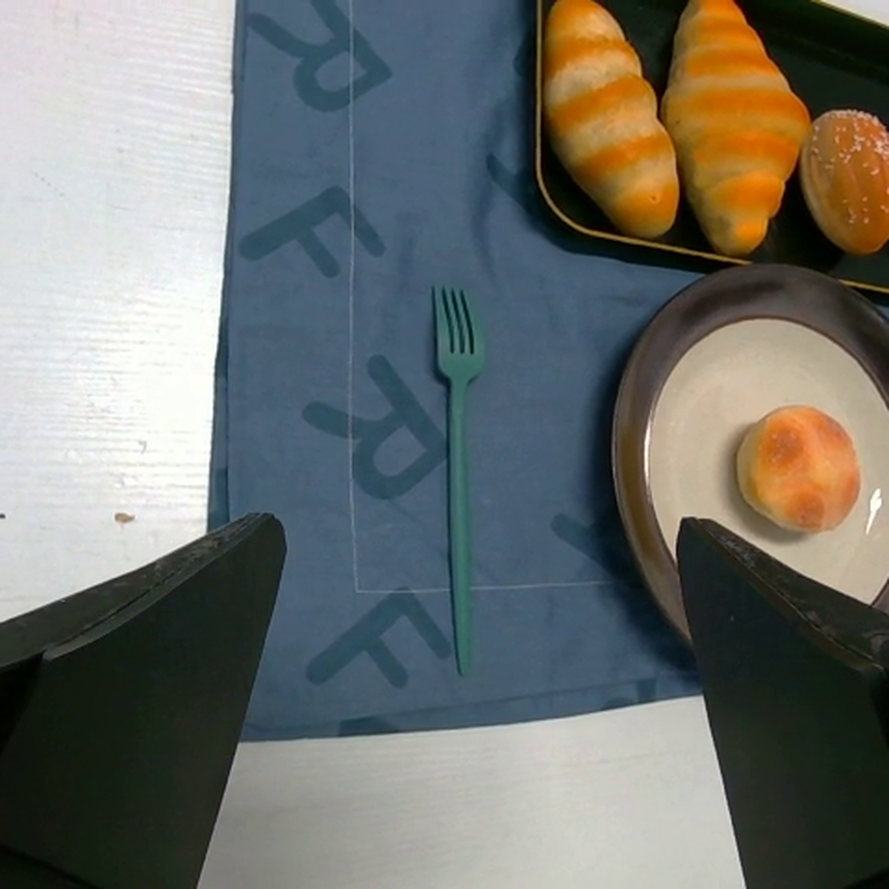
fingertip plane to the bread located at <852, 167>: 11.6 inches
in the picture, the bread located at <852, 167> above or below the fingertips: above
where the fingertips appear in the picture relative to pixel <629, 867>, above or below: above
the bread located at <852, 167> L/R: right
